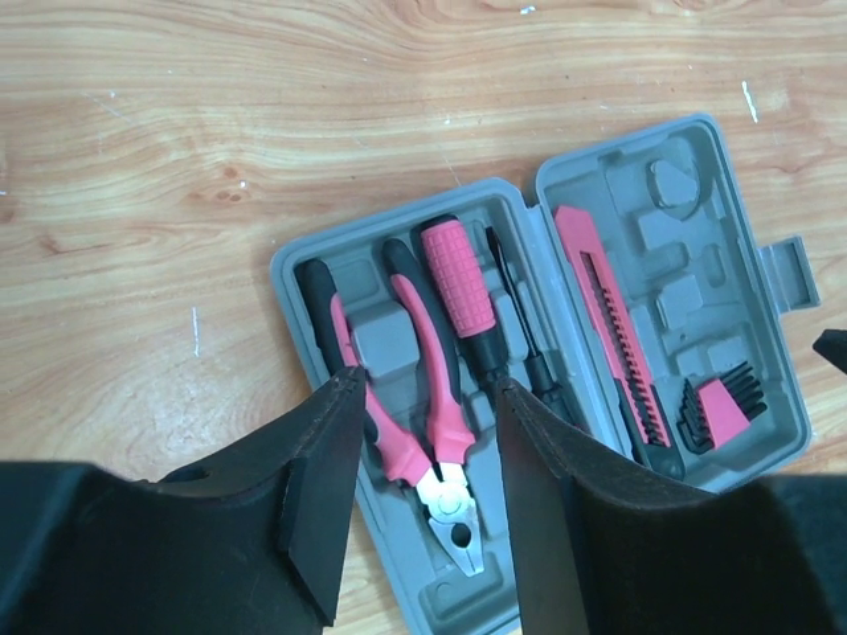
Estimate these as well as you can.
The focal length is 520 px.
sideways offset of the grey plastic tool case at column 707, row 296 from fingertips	Right by 0.156 m
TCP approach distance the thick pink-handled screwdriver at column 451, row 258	0.092 m
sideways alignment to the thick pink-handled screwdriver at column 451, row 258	Right by 0.008 m
